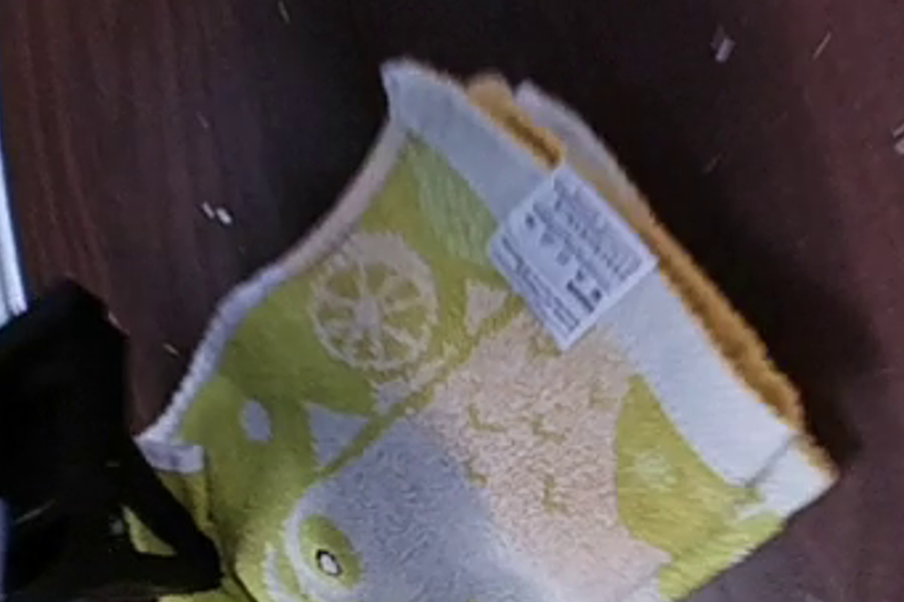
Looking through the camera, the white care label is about 8.4 inches away.
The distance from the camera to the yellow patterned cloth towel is 9.0 inches.
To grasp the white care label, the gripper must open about 1.3 inches.
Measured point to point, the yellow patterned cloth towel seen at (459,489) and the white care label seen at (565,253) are 2.8 inches apart.
